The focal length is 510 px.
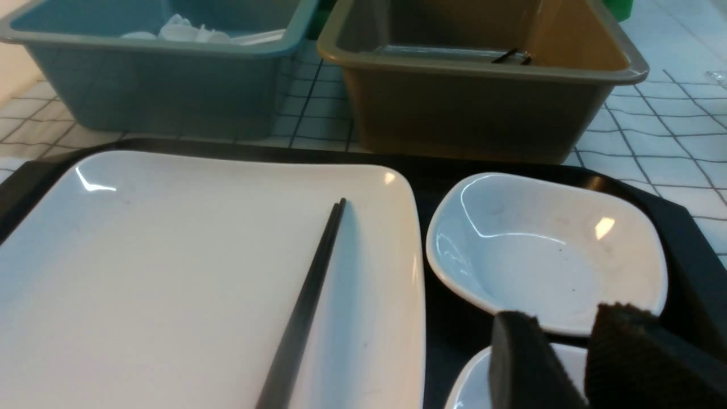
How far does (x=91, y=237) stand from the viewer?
32.5cm

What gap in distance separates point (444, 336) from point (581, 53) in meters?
0.297

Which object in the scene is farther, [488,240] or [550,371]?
[488,240]

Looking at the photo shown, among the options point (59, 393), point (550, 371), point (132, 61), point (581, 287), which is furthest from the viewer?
point (132, 61)

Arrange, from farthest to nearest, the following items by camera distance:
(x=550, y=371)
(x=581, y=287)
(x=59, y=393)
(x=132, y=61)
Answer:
(x=132, y=61) > (x=581, y=287) > (x=59, y=393) > (x=550, y=371)

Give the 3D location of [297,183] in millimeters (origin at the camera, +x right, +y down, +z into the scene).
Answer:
(-55, -23, 373)

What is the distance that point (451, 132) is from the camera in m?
0.388

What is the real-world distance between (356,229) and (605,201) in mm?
158

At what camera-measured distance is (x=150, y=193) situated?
0.361 metres

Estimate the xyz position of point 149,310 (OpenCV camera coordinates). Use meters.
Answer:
(-0.123, 0.053, 0.284)

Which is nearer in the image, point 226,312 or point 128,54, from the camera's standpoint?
point 226,312

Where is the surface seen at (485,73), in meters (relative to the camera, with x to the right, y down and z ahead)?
(0.073, -0.092, 0.337)

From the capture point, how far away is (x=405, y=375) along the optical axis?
251mm

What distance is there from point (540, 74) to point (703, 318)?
170 millimetres

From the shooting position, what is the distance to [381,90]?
366 millimetres

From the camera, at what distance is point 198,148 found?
0.402 meters

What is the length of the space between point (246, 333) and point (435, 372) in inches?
3.94

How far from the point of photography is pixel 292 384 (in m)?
0.248

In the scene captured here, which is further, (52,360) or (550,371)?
(52,360)

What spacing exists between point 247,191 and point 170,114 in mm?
103

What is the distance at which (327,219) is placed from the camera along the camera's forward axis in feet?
1.127

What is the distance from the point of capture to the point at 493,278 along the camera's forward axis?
304 millimetres

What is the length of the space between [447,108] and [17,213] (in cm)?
28.8
